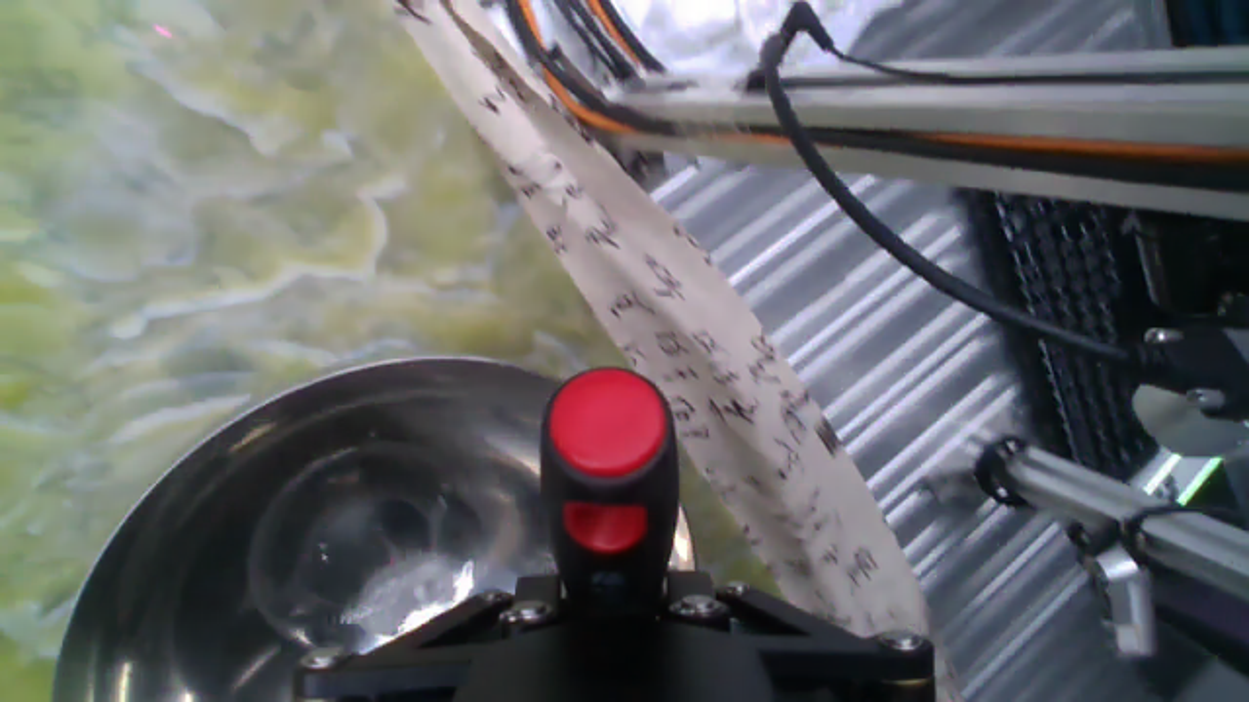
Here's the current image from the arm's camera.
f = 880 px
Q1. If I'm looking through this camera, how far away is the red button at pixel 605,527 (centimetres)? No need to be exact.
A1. 13 cm.

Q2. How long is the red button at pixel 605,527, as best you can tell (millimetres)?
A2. 12 mm.

